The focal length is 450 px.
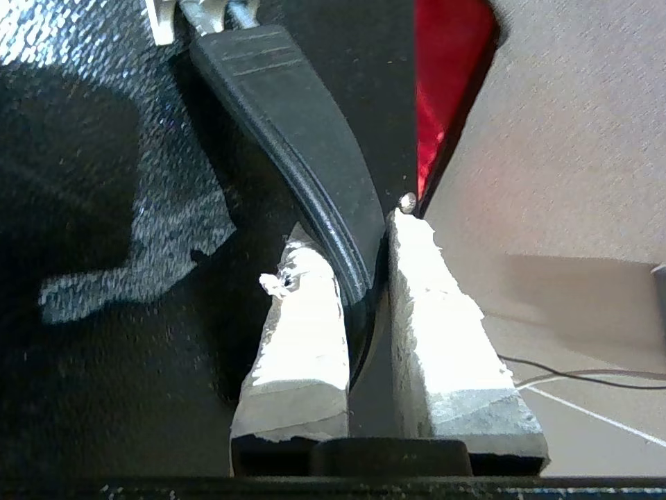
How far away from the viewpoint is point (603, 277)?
36.0cm

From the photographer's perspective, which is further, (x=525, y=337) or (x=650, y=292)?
(x=525, y=337)

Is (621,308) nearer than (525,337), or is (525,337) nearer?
(621,308)

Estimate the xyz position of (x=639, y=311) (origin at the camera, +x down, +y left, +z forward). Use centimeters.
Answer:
(5.0, -25.1, 36.6)

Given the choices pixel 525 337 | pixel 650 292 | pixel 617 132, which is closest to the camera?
pixel 617 132

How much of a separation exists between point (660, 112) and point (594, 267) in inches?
6.21

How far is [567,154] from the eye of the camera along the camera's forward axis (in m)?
0.282

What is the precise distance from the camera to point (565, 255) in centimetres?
36.5

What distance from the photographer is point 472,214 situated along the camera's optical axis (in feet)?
1.280

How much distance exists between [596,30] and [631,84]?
0.035 meters

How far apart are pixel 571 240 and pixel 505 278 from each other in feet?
0.353

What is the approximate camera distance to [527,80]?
25.6 cm

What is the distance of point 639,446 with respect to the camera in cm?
57.2

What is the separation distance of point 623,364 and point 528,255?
17.3cm

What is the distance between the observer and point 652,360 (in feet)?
1.350

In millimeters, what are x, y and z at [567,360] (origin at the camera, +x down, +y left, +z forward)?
(126, -268, 511)

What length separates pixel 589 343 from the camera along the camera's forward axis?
17.82 inches

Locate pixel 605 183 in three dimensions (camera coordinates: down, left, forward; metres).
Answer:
(-0.042, -0.173, 0.284)

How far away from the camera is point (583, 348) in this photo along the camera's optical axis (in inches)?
18.52

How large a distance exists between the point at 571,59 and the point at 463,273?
0.927ft

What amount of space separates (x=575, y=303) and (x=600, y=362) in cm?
11.1

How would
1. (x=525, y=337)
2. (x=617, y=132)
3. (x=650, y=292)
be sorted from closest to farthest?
(x=617, y=132)
(x=650, y=292)
(x=525, y=337)
